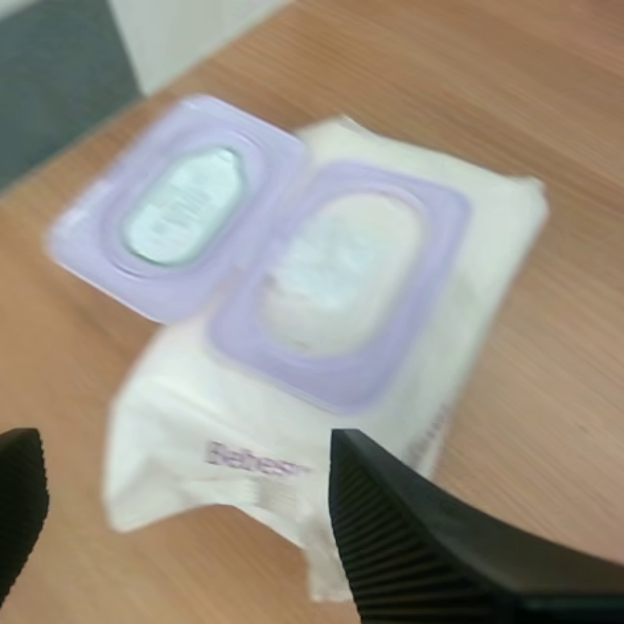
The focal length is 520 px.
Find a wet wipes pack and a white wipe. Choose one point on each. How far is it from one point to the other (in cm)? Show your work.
Wet wipes pack: at (328, 280), depth ≈ 19.0 cm
White wipe: at (204, 432), depth ≈ 18.7 cm
Difference in the image plane ≈ 7.2 cm
Depth difference = 19.0 − 18.7 = 0.3 cm
Distance = √(difference in the image plane² + depth difference²) = √(7.2² + 0.3²) = 7.2 cm
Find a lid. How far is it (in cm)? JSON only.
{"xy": [163, 228], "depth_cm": 20.9}
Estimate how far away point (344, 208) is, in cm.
20.8
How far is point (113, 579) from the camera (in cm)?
22.1
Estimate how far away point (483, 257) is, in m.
0.196
